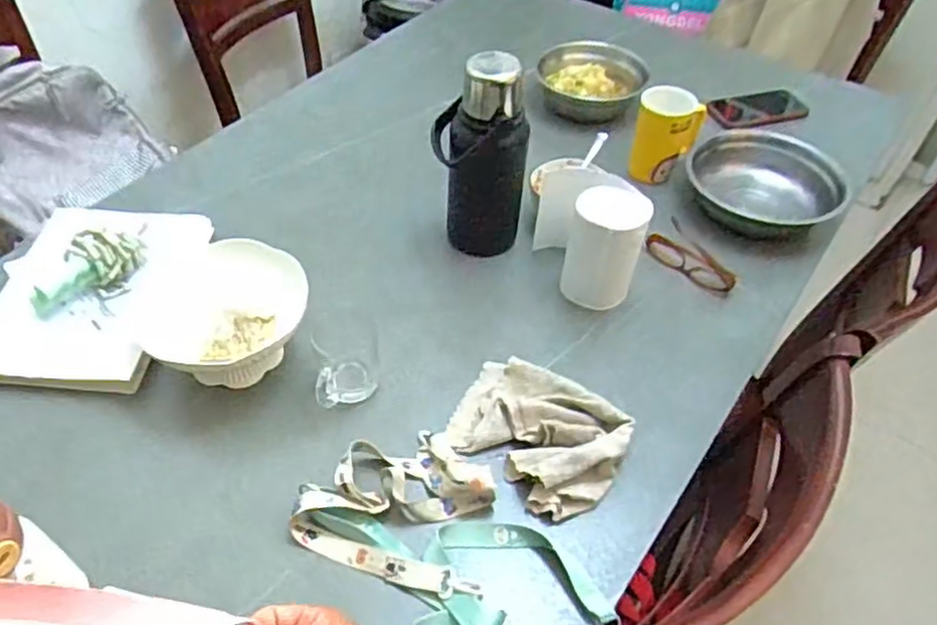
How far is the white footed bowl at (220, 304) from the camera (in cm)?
80.7
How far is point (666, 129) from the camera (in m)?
0.969
